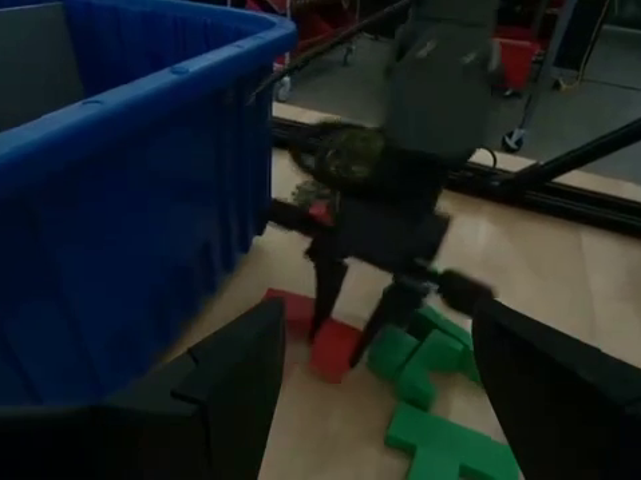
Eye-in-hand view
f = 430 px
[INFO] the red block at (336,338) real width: 0.029 m
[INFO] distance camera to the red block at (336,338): 0.336 m
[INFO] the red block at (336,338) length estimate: 0.046 m
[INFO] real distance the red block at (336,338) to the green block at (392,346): 0.047 m
